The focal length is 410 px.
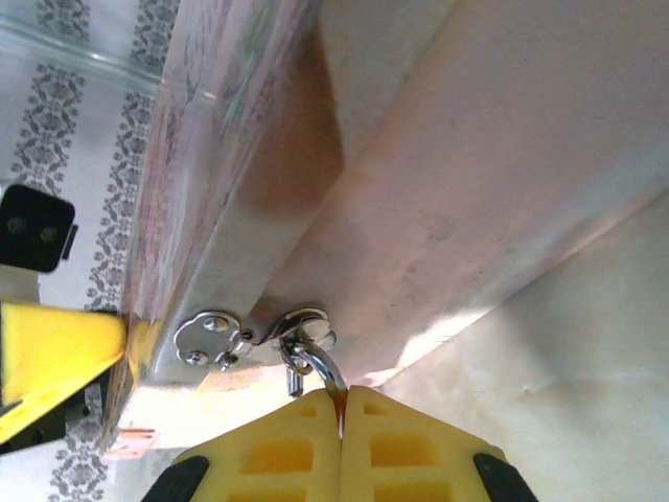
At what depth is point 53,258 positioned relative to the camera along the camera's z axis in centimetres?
23.0

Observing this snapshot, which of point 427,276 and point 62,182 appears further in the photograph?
point 62,182

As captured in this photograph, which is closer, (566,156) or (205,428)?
(566,156)

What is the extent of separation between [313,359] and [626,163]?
76 millimetres

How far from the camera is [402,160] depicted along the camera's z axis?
65mm

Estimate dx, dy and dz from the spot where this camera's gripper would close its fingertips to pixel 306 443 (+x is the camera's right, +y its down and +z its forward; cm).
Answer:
(-0.5, -0.3, -2.3)

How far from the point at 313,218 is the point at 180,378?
0.06m

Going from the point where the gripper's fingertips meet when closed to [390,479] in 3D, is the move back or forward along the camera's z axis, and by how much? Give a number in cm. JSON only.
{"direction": "back", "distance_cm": 3.5}

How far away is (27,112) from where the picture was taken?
0.66m

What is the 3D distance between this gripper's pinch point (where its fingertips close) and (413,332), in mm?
37

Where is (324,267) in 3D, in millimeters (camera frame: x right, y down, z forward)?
(-2, 2, 84)

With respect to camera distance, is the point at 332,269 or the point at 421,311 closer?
the point at 332,269

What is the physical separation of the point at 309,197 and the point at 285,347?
4.9cm

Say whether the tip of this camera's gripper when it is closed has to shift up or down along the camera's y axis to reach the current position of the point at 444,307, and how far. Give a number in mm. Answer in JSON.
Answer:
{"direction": "up", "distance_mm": 21}

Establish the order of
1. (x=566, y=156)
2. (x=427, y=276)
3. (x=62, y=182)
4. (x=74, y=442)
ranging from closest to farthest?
(x=566, y=156) < (x=427, y=276) < (x=74, y=442) < (x=62, y=182)

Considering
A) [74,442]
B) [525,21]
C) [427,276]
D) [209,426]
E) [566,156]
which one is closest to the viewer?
[525,21]

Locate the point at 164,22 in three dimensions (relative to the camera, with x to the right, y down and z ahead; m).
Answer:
(-0.267, -0.366, 0.640)

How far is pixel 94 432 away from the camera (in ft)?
2.04

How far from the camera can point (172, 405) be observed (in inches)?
4.73

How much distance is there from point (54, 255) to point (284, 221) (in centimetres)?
22.2

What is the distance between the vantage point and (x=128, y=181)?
71.6cm

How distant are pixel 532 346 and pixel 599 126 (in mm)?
59

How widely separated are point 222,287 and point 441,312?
0.06 metres

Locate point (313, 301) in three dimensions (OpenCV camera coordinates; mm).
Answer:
(-5, 11, 95)

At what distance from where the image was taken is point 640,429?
83mm

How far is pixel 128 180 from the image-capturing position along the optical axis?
0.72 m

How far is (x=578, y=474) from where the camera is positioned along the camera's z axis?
0.09 metres
